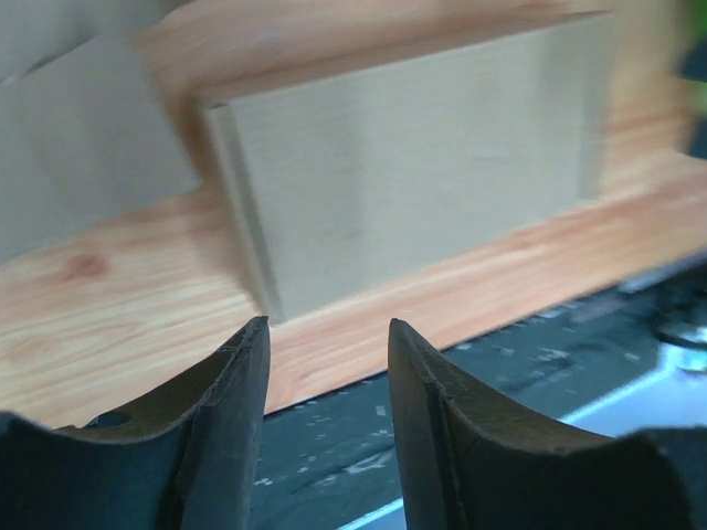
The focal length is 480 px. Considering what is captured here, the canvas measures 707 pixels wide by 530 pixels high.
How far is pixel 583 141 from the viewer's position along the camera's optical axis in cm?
23.7

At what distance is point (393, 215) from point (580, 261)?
0.214 m

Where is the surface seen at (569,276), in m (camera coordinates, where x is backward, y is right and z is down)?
(-0.356, 0.158, 0.009)

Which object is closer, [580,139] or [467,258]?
[580,139]

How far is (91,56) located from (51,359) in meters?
0.135

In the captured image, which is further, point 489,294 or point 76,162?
point 489,294

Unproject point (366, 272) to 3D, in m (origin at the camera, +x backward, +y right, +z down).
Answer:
(-0.205, 0.005, 0.003)

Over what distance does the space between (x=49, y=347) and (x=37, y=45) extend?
0.408 feet

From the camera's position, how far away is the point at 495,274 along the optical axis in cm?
31.8

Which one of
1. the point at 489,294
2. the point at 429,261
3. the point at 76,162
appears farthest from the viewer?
the point at 489,294

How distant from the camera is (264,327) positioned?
13.4cm

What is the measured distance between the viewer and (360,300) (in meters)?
0.276

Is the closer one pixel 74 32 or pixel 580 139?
pixel 74 32

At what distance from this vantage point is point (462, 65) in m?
0.189

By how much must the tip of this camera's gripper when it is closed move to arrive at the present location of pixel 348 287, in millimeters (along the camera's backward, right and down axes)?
(-55, 6, -9)

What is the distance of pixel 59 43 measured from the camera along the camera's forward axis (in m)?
0.167

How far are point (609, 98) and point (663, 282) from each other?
19.3 cm

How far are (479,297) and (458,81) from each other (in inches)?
6.52

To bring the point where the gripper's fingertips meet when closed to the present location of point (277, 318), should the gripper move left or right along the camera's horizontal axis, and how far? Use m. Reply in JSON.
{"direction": "left", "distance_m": 0.023}

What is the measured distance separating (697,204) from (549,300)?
0.158 m

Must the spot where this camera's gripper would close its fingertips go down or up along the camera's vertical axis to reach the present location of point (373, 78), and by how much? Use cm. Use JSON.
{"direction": "up", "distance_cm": 8.7}

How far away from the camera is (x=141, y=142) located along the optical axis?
0.529ft

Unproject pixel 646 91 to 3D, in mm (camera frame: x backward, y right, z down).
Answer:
(-316, 189, -113)

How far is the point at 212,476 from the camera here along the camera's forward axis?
76 mm

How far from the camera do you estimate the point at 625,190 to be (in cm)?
34.6

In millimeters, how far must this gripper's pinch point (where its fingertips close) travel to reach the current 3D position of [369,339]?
145

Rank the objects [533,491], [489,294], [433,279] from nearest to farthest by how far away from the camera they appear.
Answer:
[533,491] < [433,279] < [489,294]
